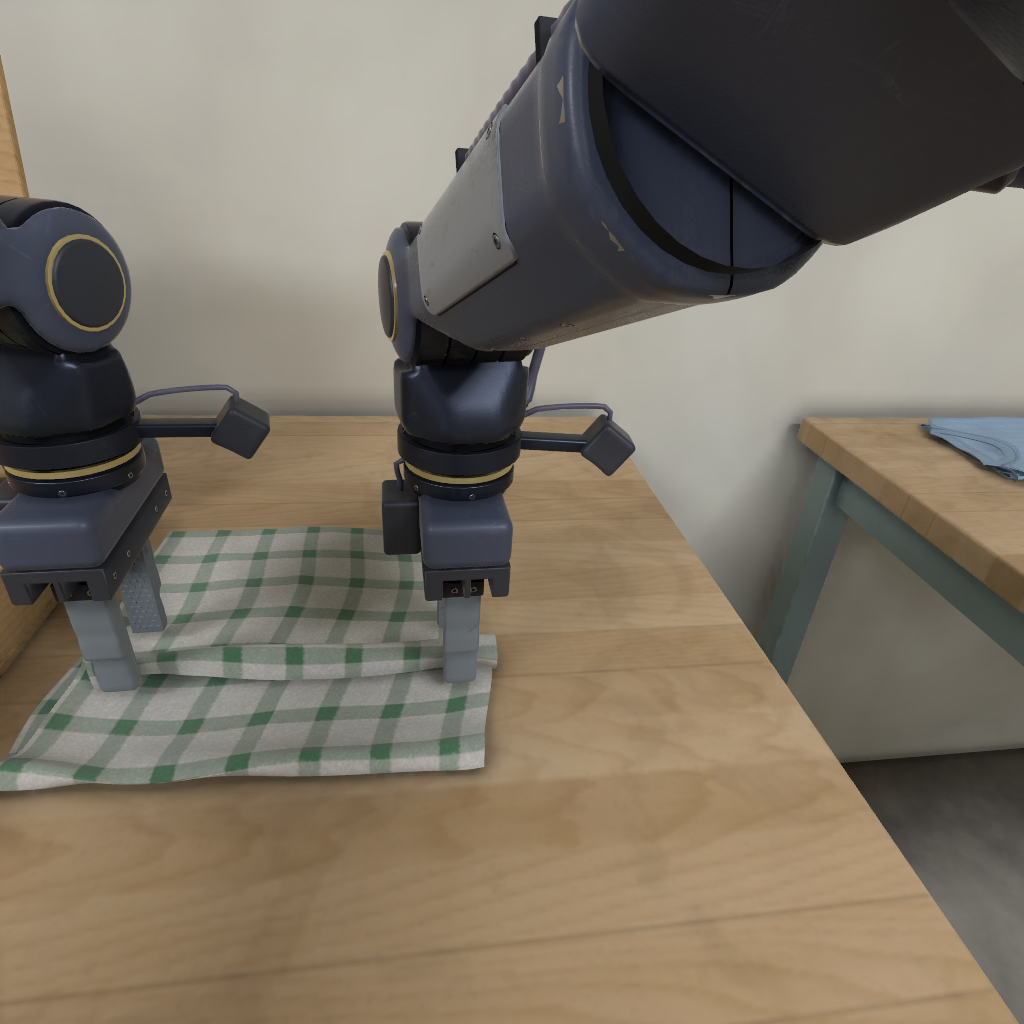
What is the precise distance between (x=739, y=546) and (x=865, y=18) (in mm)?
1033

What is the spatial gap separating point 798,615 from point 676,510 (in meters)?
0.265

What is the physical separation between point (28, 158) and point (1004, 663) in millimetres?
1785

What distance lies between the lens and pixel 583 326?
191mm

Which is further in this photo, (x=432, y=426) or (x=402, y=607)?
(x=402, y=607)

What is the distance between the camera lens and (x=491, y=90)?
2.279ft

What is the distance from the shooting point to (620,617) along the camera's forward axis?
502 mm

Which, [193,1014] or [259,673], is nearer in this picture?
[193,1014]

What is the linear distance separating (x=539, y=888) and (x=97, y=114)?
2.690ft

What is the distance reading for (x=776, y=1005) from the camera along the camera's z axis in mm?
277

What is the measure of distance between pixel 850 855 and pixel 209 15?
0.880 meters

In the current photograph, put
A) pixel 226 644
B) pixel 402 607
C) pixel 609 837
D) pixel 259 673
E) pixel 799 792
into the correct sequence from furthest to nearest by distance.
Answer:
pixel 402 607 → pixel 226 644 → pixel 259 673 → pixel 799 792 → pixel 609 837

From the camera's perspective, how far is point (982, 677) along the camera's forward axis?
4.332 ft

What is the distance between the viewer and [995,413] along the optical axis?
3.266 ft

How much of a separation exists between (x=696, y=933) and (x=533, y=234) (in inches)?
12.41

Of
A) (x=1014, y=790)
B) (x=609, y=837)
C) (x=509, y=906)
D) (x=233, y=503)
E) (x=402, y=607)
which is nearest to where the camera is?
(x=509, y=906)

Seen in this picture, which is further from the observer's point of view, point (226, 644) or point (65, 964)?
point (226, 644)

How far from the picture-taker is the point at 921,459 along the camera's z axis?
0.815m

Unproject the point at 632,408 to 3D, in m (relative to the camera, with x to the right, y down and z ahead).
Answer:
(0.172, -0.148, 0.907)

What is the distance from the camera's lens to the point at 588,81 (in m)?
0.117

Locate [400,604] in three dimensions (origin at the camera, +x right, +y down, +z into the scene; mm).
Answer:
(-87, 73, 499)

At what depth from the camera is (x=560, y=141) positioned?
0.122 metres

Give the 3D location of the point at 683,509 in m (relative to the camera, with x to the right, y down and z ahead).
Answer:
(0.271, -0.004, 1.007)
